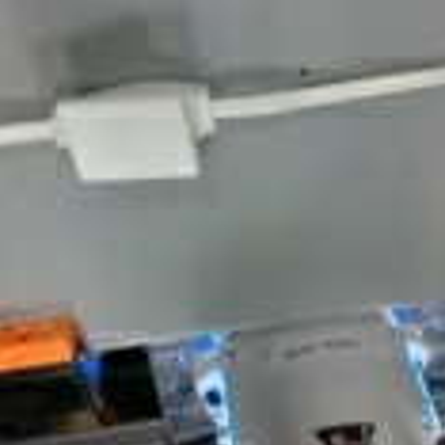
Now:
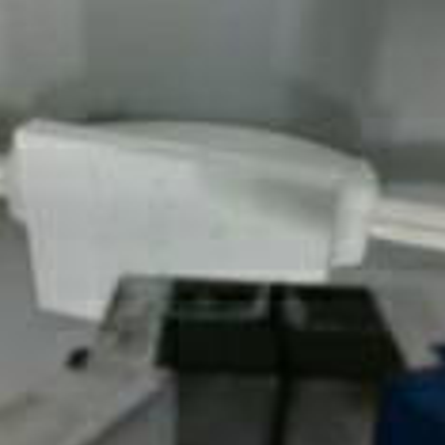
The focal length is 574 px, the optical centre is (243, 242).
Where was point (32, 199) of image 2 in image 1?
[69, 133]
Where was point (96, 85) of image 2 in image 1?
[78, 80]
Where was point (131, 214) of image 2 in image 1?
[109, 129]
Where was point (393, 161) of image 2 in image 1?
[217, 82]
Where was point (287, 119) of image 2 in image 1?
[165, 75]
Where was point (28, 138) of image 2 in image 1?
[61, 109]
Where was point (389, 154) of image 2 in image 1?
[215, 79]
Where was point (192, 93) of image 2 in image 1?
[120, 73]
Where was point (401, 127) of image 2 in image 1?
[215, 66]
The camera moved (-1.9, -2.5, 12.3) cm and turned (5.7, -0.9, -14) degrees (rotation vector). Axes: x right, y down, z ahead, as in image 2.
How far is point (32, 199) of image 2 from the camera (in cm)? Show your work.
Same point in image 1: (69, 133)
Lens distortion: small
Without the rotation = (69, 133) rotated by (-5.7, 0.9, 14) degrees = (106, 154)
Shift in x = 106 - 32 = 74 px
Pixels from centre = 106 - 243 = -137 px
Depth = (focal length * move right - pixels from centre * move ahead) / shift = (574 * (-1.9) - (-137) * 12.3) / 74 = (-1090.6 - (-1685.1)) / 74 = 594.5 / 74 = 8.0 cm
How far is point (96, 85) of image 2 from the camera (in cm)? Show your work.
Same point in image 1: (78, 80)
Lens distortion: small
Without the rotation = (78, 80) rotated by (-5.7, 0.9, 14) degrees = (128, 107)
Shift in x = 128 - 96 = 32 px
Pixels from centre = 128 - 243 = -115 px
Depth = (focal length * move right - pixels from centre * move ahead) / shift = (574 * (-1.9) - (-115) * 12.3) / 32 = (-1090.6 - (-1414.5)) / 32 = 323.9 / 32 = 10.1 cm
